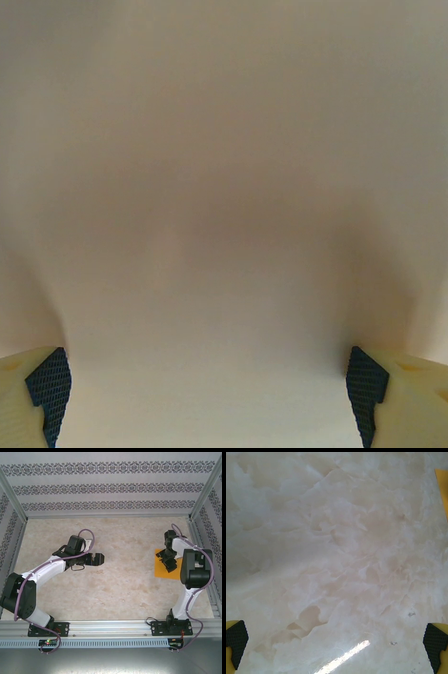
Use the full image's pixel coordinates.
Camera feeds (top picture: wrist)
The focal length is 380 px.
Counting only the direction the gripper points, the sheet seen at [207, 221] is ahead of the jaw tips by 0.5 cm.
